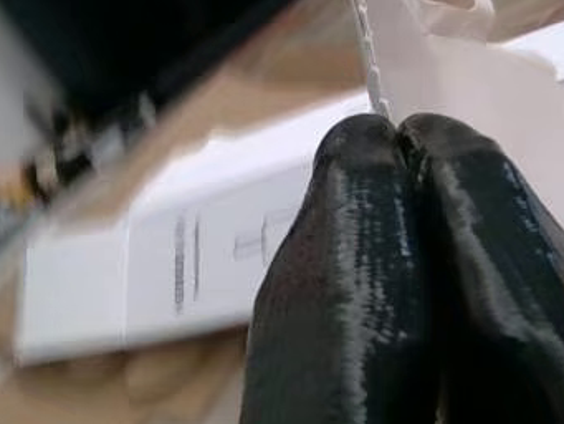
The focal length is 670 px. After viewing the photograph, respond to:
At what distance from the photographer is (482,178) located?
70mm

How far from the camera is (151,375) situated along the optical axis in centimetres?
27.2

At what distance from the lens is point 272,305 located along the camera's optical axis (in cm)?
7.0

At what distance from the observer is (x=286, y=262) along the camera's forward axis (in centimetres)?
7.0

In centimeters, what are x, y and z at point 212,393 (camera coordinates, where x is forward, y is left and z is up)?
(25.5, 2.6, -6.8)

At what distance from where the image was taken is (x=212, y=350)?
27.2 cm

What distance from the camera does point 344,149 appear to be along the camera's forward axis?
3.11 inches

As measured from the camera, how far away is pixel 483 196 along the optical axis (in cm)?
6.8

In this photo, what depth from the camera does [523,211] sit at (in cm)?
6.7

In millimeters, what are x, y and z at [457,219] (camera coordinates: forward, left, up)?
(66, -18, -1)

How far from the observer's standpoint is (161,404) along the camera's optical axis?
265 mm

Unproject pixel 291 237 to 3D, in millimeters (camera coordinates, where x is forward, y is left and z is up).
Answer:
(72, -1, -3)
